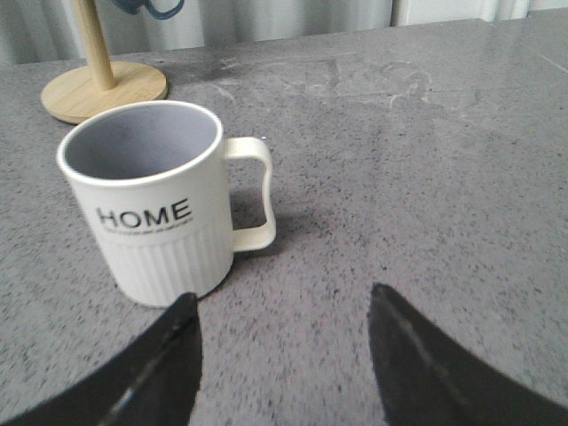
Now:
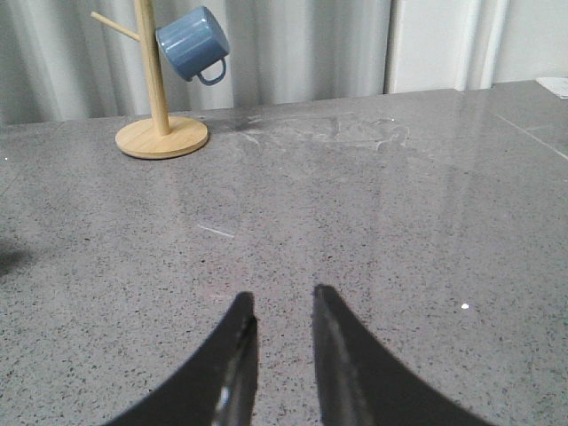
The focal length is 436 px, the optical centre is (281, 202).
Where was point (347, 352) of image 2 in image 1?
on the gripper
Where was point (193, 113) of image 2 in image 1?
[149, 55]
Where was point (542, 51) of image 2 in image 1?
out of view
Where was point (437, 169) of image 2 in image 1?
[475, 138]
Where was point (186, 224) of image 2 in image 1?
hidden
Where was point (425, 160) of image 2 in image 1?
[456, 123]
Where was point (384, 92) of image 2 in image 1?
[393, 24]
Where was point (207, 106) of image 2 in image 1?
[170, 43]
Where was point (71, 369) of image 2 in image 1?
out of view
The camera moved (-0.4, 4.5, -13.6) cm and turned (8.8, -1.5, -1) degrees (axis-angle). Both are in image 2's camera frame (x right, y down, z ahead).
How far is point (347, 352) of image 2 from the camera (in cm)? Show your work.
In image 1: it moves with the camera, so can't triangulate
Estimated depth ≈ 8.1 cm
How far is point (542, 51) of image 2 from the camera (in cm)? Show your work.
In image 1: out of view, so can't triangulate
Estimated depth ≈ 78.7 cm
